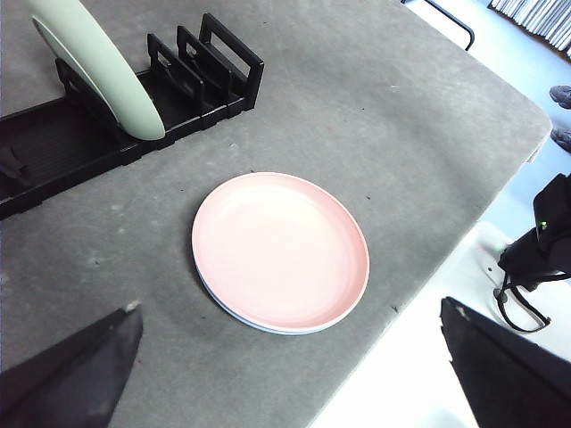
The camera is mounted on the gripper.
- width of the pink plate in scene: 0.201 metres
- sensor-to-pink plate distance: 0.474 metres
